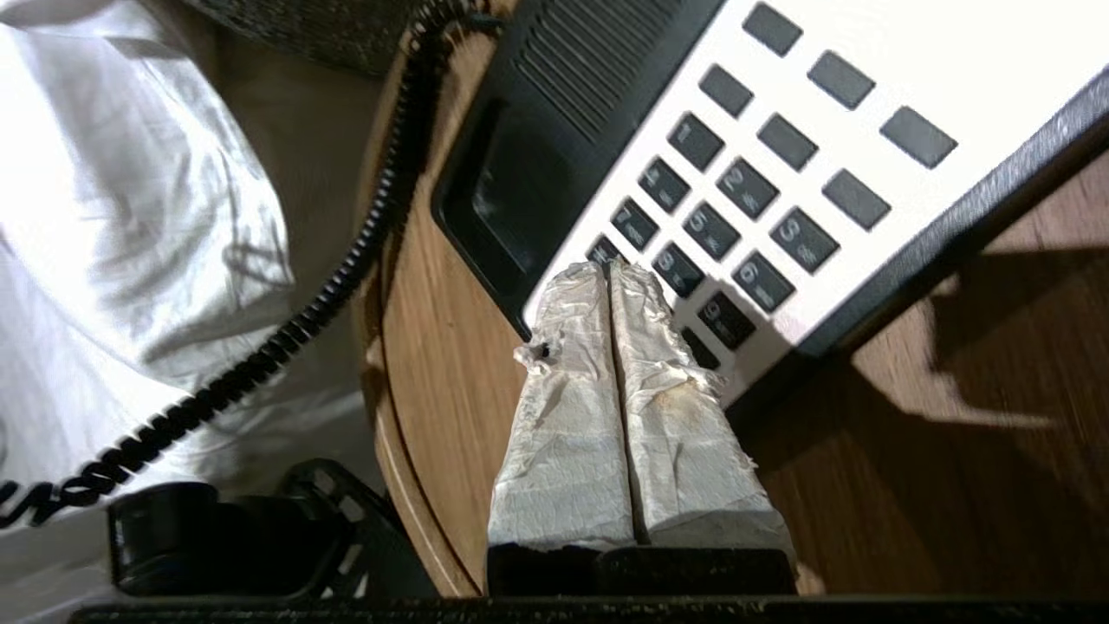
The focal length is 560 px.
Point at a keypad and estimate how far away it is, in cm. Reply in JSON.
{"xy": [668, 189], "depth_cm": 16.3}
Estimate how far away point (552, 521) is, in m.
0.071
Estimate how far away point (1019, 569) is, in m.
0.156
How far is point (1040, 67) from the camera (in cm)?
10.9
